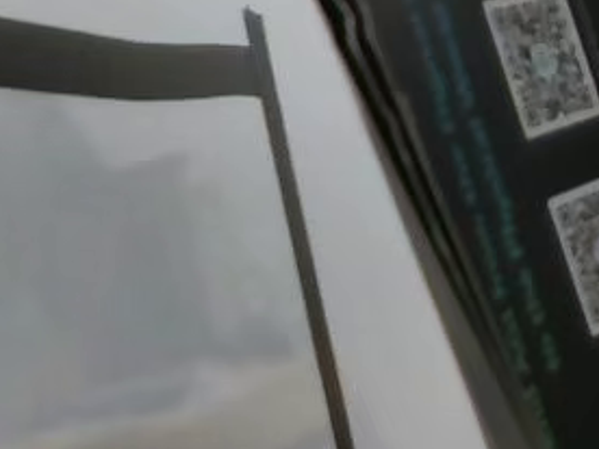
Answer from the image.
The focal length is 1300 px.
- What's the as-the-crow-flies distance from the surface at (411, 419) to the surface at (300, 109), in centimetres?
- Approx. 11.7 centimetres.
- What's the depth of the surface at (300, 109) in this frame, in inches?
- Approx. 16.8 inches.
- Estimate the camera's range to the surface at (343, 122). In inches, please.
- Approx. 18.1 inches.
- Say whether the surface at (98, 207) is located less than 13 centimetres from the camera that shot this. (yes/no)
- No.
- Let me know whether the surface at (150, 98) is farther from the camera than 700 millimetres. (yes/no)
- No.
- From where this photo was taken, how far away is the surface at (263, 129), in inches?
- Approx. 15.6 inches.
